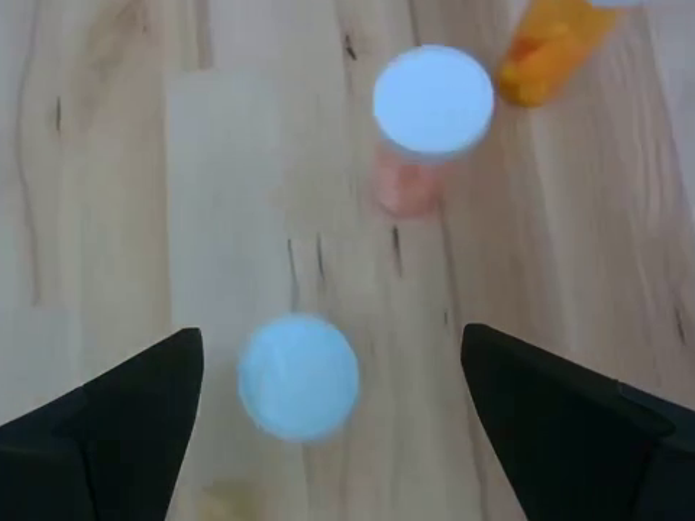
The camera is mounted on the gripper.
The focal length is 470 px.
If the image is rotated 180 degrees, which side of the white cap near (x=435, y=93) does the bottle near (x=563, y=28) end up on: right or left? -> left
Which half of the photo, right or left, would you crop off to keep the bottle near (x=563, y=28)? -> left
